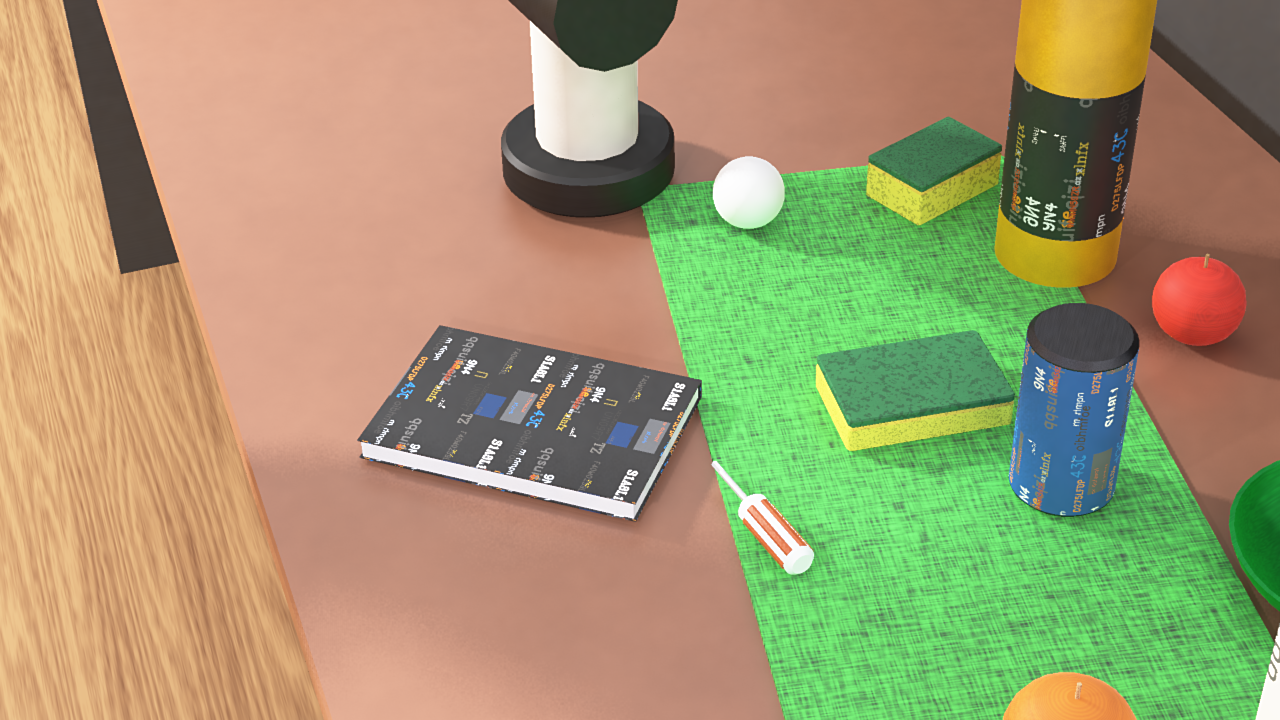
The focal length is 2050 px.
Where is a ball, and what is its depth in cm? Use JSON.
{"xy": [748, 192], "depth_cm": 148.4}
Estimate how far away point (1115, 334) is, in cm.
121.1
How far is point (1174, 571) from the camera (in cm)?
122.7
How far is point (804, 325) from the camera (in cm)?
142.5
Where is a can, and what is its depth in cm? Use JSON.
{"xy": [1072, 408], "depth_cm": 120.9}
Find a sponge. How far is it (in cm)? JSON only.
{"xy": [914, 390], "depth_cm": 132.5}
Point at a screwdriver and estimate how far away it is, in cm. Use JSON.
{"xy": [771, 529], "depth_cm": 123.2}
